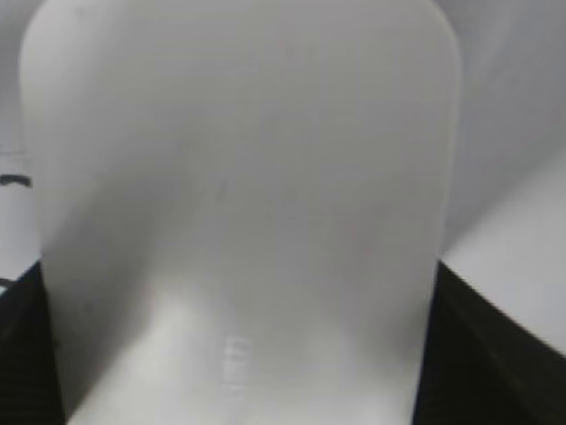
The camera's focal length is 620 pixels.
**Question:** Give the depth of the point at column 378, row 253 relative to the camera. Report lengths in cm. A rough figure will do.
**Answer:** 10 cm

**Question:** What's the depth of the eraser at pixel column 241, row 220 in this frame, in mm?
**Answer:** 95 mm

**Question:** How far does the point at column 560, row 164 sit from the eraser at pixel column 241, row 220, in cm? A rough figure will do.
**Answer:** 7 cm

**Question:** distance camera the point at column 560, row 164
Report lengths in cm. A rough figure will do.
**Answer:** 13 cm

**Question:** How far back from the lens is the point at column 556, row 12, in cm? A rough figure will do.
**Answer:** 11 cm

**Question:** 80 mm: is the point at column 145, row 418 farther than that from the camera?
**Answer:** yep

